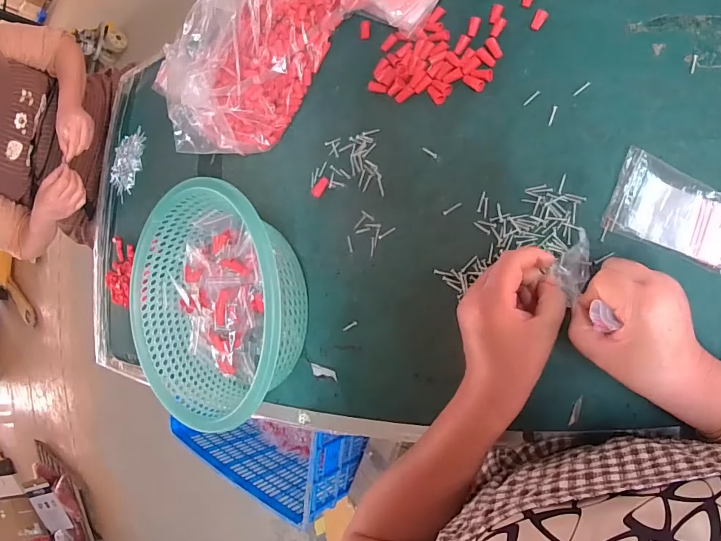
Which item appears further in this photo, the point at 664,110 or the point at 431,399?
the point at 431,399

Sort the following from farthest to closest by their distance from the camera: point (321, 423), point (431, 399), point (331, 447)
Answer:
point (331, 447), point (321, 423), point (431, 399)

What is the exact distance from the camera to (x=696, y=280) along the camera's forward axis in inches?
11.90

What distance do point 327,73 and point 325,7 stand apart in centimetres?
9.6

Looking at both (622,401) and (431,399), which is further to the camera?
(431,399)

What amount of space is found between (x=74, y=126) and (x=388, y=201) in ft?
2.113

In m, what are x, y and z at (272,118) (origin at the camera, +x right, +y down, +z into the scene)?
(-0.115, -0.180, 0.532)

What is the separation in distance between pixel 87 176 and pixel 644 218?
1028 millimetres

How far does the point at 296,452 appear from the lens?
1449mm

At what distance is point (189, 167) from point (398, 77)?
1.211 ft

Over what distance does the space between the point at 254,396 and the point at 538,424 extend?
0.268m

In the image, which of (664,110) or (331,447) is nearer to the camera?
(664,110)

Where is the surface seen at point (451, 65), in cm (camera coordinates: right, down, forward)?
(8.6, -20.8, 42.2)

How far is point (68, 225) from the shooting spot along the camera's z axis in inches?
37.16

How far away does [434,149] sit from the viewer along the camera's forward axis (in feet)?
1.421

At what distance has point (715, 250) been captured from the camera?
11.28 inches

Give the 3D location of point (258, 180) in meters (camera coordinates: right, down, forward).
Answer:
(-0.137, -0.113, 0.577)

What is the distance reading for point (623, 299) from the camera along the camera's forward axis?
0.831ft

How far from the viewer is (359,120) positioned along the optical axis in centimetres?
48.3

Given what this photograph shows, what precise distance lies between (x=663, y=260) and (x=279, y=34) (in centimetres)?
50.6

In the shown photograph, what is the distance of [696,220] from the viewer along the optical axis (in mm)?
295

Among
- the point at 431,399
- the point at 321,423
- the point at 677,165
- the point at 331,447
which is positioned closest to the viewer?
the point at 677,165

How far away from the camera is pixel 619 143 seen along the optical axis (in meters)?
0.337
